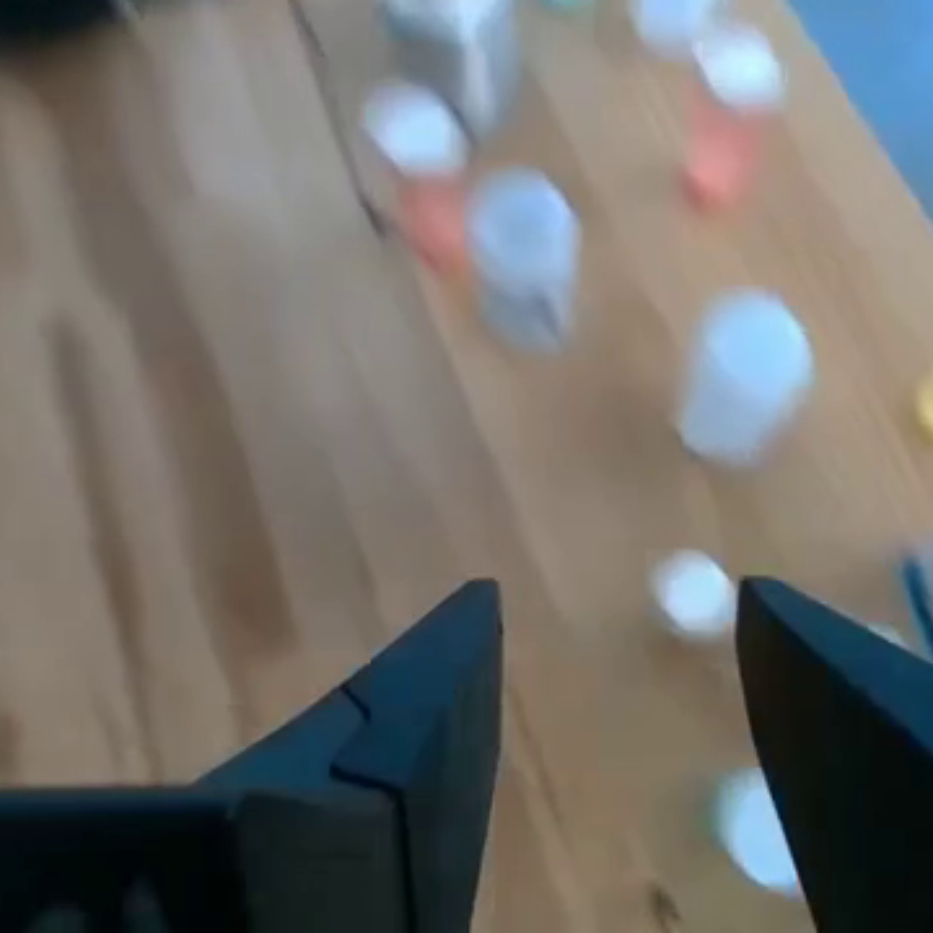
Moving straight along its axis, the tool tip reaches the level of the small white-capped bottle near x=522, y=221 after 17 cm.
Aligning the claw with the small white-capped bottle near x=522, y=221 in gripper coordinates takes 2 cm left and 4 cm up.
